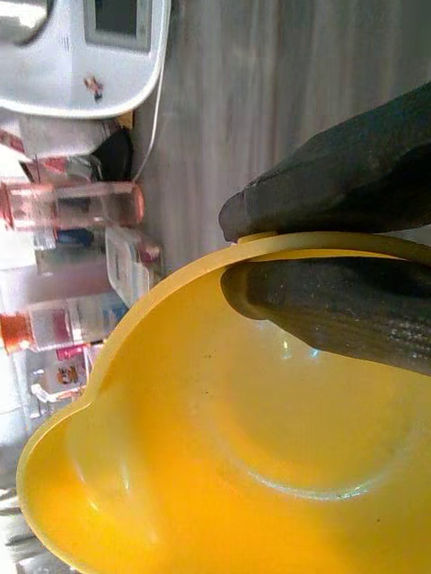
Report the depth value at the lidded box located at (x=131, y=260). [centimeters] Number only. 53.0
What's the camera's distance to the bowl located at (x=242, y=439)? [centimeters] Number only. 14.0
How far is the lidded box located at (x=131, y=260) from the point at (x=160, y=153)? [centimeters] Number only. 15.8
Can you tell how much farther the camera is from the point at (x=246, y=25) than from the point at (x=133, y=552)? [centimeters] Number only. 18.9
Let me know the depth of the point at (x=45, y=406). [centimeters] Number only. 85.0
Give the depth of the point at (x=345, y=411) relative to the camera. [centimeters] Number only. 13.1
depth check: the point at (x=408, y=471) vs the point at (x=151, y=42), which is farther point at (x=151, y=42)
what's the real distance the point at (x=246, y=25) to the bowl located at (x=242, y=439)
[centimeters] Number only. 33.5
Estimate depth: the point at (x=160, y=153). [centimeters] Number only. 51.9
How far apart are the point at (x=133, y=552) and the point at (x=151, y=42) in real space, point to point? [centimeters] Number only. 47.6
